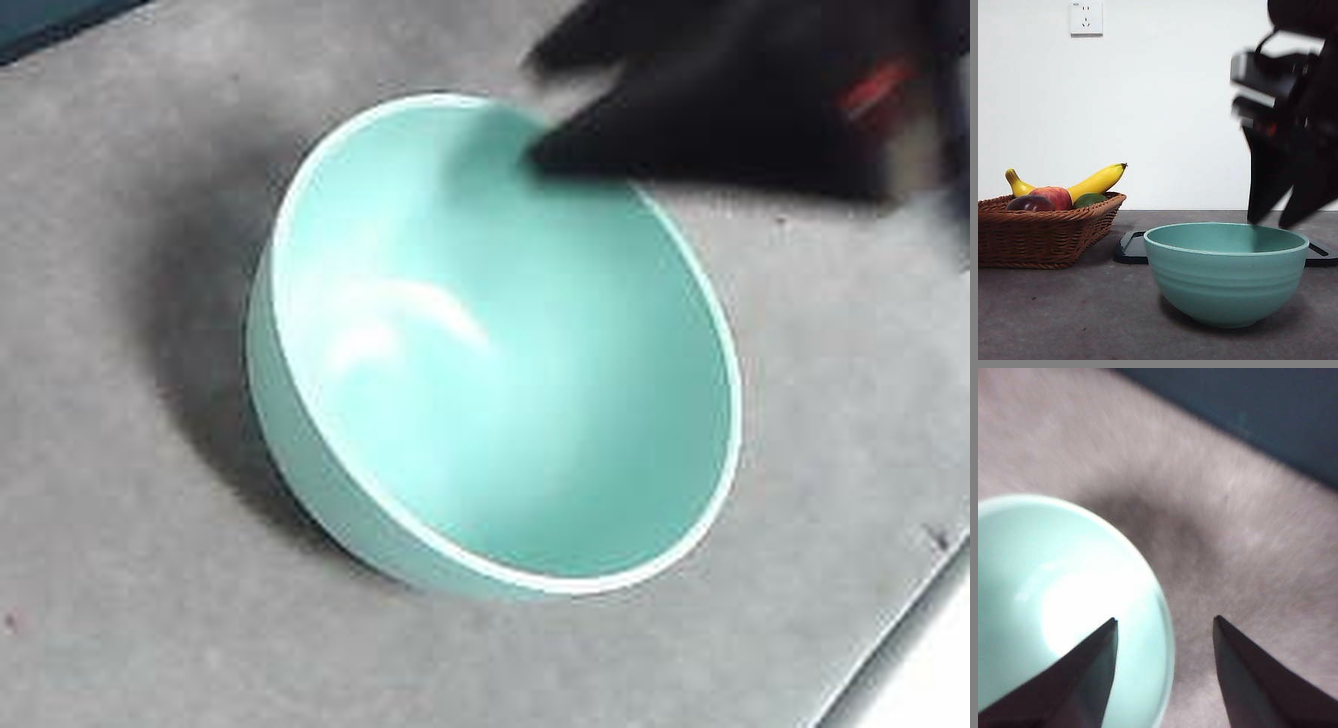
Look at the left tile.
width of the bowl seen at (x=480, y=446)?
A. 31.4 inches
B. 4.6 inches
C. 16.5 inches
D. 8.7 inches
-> B. 4.6 inches
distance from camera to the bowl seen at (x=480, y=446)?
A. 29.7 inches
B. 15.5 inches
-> B. 15.5 inches
